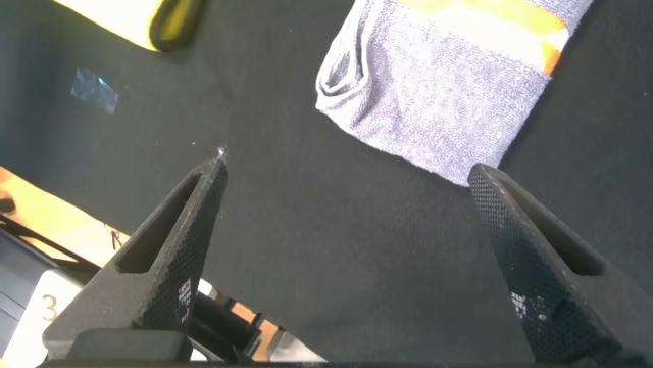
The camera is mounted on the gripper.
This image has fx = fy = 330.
The real-world width of the foil scrap is close to 3 centimeters.
The range from the camera to the foil scrap is 37 centimeters.
In camera coordinates, the grey towel has a depth of 26 centimeters.
